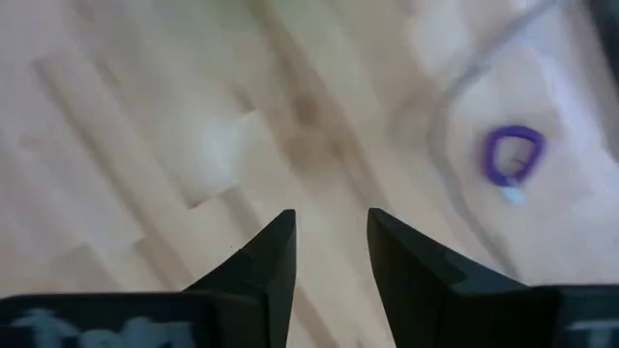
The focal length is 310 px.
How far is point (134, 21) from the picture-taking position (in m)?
0.234

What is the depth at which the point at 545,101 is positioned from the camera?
0.262 meters

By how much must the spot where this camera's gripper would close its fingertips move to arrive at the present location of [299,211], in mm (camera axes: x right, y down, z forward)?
(-18, 13, 154)

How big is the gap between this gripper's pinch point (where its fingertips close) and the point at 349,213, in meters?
0.159

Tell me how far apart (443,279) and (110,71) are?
0.269m

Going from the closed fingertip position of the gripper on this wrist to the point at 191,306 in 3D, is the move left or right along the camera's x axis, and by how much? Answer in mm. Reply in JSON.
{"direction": "left", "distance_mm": 23}

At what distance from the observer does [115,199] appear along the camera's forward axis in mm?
252

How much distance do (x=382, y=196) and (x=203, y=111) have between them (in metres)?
0.161

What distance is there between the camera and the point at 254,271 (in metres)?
0.065

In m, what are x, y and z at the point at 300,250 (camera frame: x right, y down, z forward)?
(-0.007, 0.066, 0.268)

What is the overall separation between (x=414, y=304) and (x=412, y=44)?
229 millimetres

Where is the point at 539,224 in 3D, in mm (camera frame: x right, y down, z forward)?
(206, 46, 278)

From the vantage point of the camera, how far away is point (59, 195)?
24.8cm

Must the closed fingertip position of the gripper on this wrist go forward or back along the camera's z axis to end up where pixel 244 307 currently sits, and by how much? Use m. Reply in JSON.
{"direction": "back", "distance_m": 0.061}

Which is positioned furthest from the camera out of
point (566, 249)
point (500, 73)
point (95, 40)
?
point (566, 249)

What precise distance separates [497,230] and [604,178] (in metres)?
0.104

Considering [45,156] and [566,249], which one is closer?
[45,156]

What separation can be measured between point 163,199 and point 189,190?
0.022m

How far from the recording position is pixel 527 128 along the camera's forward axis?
0.262 meters

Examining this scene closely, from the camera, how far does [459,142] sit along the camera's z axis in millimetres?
263

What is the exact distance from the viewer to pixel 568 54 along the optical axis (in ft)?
0.845

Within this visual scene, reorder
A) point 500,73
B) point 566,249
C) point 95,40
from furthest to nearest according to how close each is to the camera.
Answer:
point 566,249
point 500,73
point 95,40

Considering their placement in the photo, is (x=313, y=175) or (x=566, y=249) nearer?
(x=313, y=175)

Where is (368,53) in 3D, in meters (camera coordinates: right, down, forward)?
(0.047, -0.094, 0.248)

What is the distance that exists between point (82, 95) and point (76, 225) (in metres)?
0.104

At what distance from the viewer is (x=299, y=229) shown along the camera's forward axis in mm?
265
